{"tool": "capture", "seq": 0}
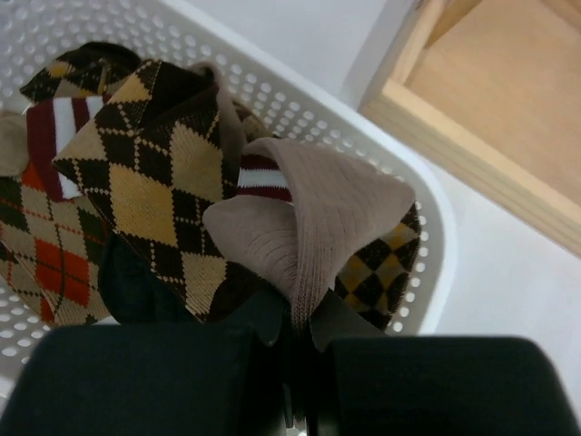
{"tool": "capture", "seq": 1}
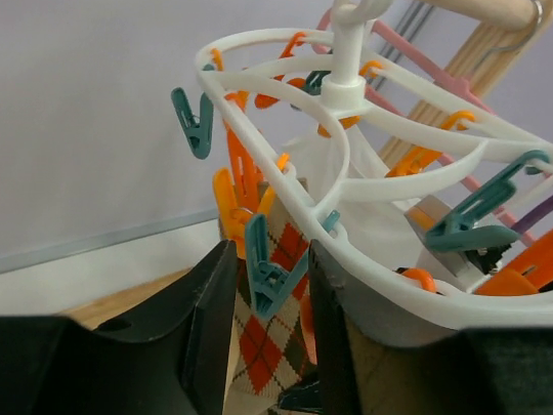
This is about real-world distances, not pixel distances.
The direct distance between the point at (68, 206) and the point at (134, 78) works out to 23 cm.
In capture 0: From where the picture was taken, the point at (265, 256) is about 11 cm away.
